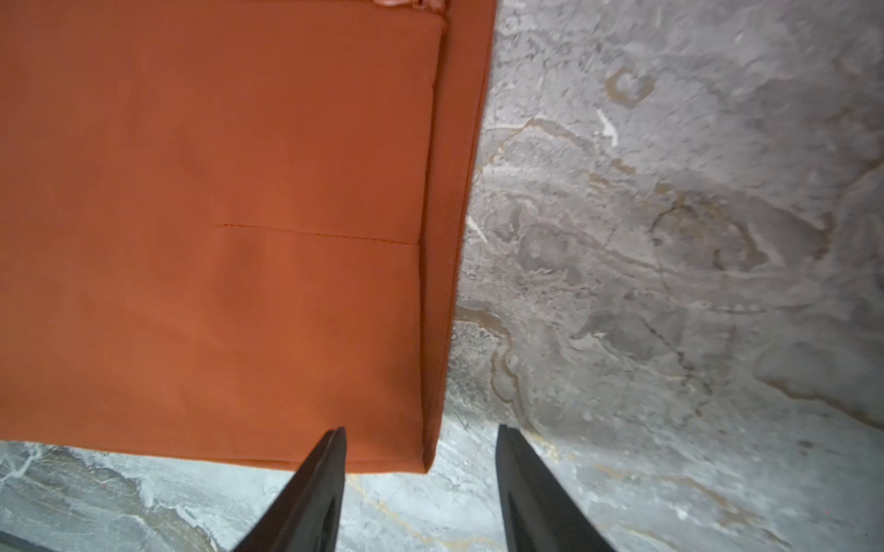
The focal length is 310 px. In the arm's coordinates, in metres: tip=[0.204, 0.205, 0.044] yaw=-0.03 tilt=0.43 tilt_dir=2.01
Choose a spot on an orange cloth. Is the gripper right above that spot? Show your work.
Orange cloth: pixel (231, 208)
Going straight down, the gripper lands at: (446, 397)
Offset right in the image ≈ -0.083 m
Offset up in the image ≈ 0.073 m
Image right, in the arm's axes = (cos(yaw), sin(yaw)) = (cos(-0.03), sin(-0.03)) = (1.000, -0.030)
Image up, in the arm's axes = (-sin(yaw), cos(yaw)) = (0.030, 1.000)
Move = offset right × image right + offset up × image up = -0.083 × (1.000, -0.030) + 0.073 × (0.030, 1.000) = (-0.081, 0.075) m
Target = tip + move = (0.204, 0.205) + (-0.081, 0.075) = (0.123, 0.280) m
Length of the move = √((-0.081)² + 0.075²) = 0.110 m
Lined up (within 0.02 m)? 0.110 ≥ 0.02, so no
